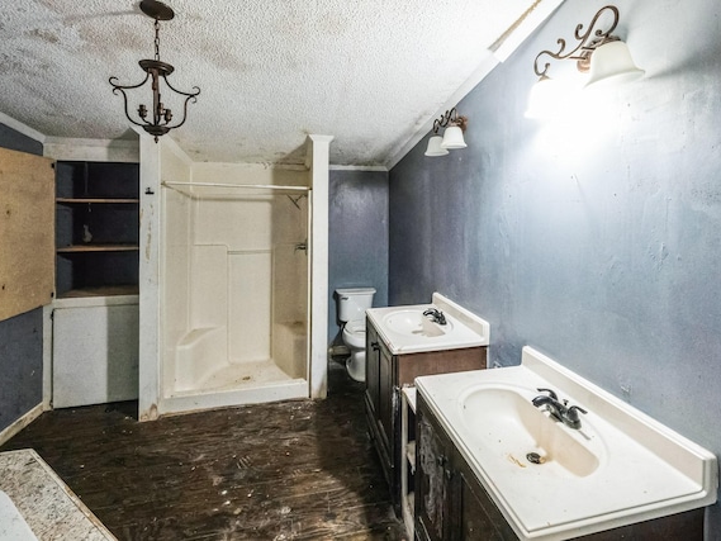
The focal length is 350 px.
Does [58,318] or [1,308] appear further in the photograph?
[58,318]

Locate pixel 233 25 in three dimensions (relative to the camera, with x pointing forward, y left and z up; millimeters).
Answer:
(1369, 485, 942)

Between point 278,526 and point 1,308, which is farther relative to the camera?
point 1,308

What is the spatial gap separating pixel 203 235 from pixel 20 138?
4.55ft

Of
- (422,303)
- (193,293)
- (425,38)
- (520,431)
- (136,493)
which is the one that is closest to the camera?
(520,431)

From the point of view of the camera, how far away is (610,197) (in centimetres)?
103

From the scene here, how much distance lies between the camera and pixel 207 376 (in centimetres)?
319

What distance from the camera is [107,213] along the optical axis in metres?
3.16

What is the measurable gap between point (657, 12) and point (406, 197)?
2.31m

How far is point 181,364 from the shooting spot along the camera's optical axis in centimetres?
294

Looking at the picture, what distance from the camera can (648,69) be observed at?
896 mm

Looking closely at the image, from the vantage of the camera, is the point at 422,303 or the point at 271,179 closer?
the point at 422,303

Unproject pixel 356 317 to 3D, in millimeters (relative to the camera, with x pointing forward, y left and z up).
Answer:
(3657, 31, -491)

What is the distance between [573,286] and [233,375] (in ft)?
9.53

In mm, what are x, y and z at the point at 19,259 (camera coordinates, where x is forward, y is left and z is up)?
(2335, 2164, 73)

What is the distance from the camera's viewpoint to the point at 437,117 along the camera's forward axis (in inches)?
89.5

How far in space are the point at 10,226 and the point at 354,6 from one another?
2.44 m

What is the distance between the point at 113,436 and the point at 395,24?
2955 mm

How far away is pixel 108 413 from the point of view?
8.99 ft

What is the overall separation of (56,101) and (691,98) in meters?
2.92

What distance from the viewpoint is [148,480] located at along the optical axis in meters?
2.00

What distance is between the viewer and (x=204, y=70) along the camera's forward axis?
171 cm

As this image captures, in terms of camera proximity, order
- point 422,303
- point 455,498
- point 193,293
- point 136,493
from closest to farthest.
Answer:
1. point 455,498
2. point 136,493
3. point 422,303
4. point 193,293
